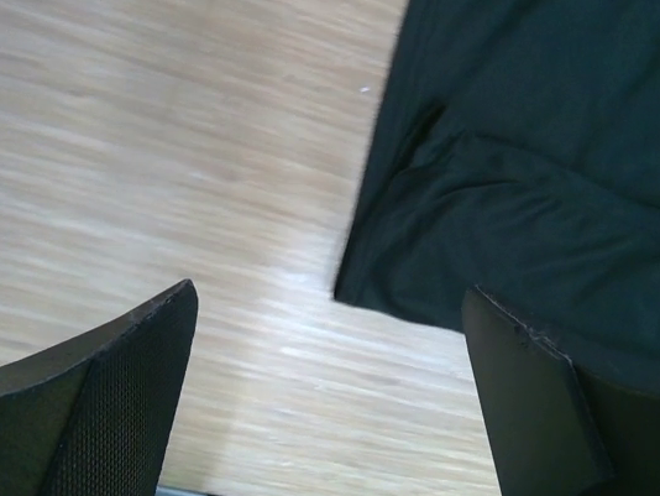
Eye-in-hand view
How far are point (629, 98) and point (570, 411) from each other? I need it in centimeters.
Answer: 30.9
At what distance from the camera does point (570, 411) appear? I need it in centimeters.
Answer: 8.3
does the camera sit more than 50 cm from point (256, 256)
Answer yes or no.
Answer: No
Could you estimate how far point (74, 173) is from the camera? I need it in centimeters.
Answer: 29.7
Is point (654, 312) nearer than 20 cm to the camera or not? Answer yes or no.
Answer: No
What's the spatial distance between point (654, 312) and point (365, 249)? I need it in centimeters.
Answer: 22.2
